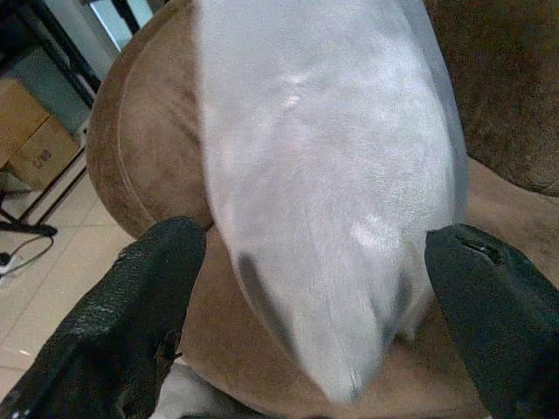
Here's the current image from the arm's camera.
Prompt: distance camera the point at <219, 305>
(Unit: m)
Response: 0.577 m.

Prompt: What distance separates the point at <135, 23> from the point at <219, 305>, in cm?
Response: 80.6 cm.

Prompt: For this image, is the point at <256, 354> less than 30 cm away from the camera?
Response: Nope.

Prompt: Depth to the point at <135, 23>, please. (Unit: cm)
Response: 94.4 cm.

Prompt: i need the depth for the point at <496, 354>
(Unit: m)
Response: 0.073 m.

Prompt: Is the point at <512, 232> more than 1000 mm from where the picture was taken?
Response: Nope.

